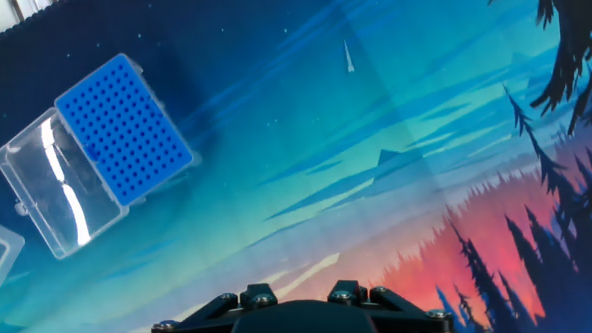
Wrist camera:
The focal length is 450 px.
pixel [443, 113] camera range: 44.1cm
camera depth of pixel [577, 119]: 43.1cm
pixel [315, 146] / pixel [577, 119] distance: 25.4cm
